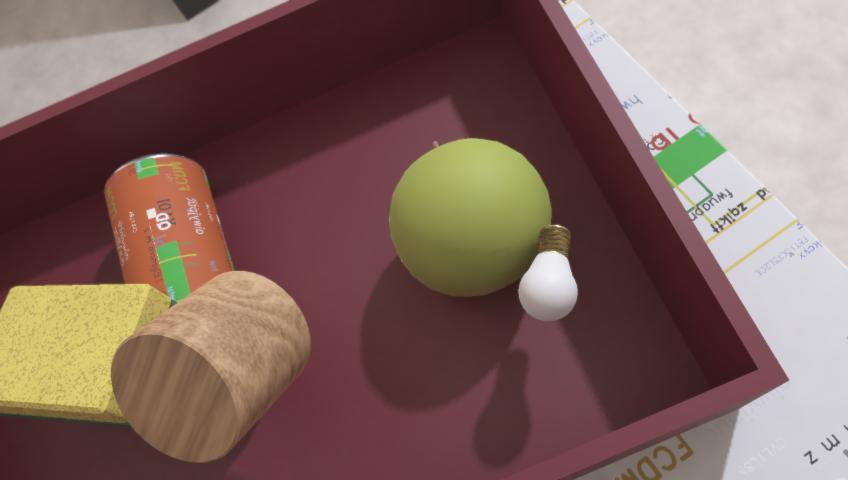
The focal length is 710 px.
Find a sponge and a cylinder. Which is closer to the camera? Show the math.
Sponge: pixel (69, 348), depth ≈ 31.2 cm
Cylinder: pixel (210, 365), depth ≈ 25.0 cm
Depths: 25.0 < 31.2
Closer to the camera: cylinder
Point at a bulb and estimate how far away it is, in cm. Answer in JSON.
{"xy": [549, 277], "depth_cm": 29.2}
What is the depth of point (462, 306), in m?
0.365
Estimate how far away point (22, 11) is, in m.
1.752
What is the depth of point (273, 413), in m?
0.362
